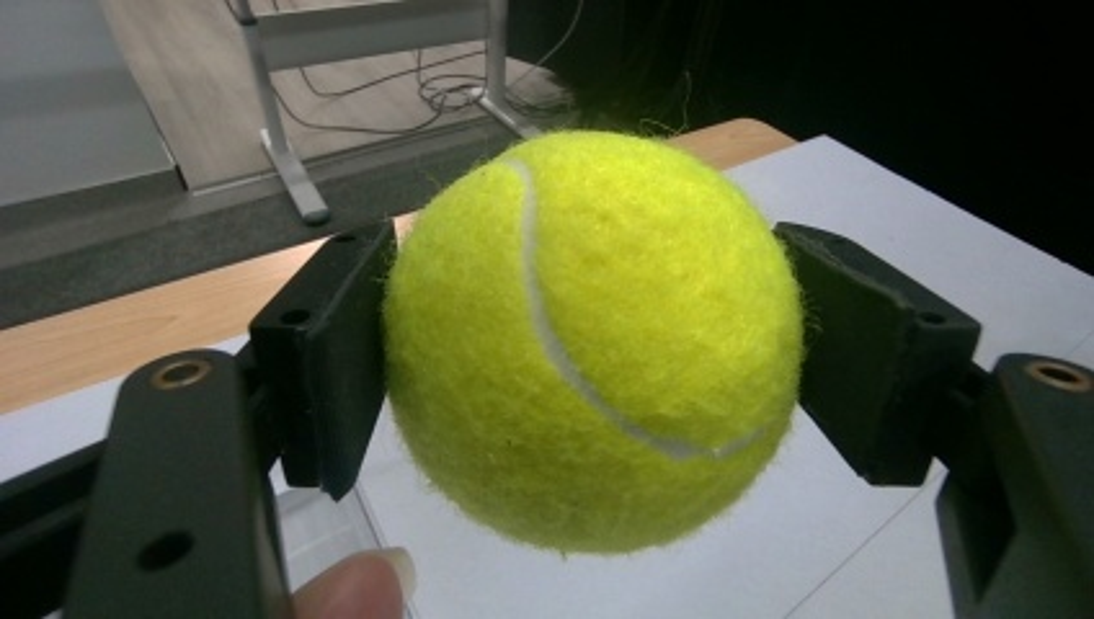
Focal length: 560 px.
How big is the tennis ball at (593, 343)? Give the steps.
Physical span ~ 6.6 cm
Endpoints: (593, 132), (593, 553)
Span in the image = 553 - 132 = 421 px
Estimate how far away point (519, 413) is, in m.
0.08
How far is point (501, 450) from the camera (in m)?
0.08
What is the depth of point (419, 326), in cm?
8.5
